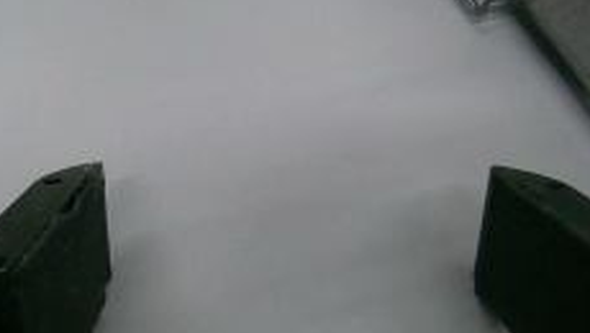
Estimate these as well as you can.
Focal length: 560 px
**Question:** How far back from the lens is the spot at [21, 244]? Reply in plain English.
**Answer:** The distance between the lens and the spot at [21, 244] is 6.6 cm.

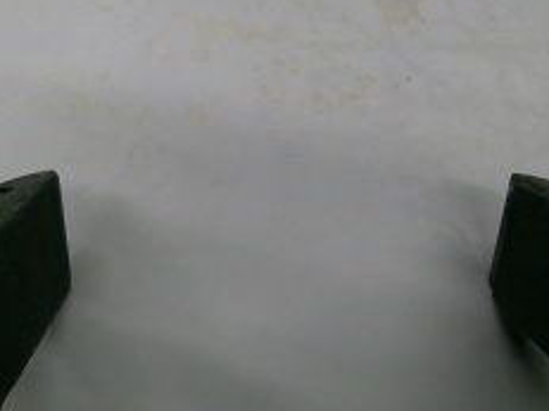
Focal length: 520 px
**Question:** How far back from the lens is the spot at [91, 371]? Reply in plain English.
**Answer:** The distance between the lens and the spot at [91, 371] is 9.4 cm.

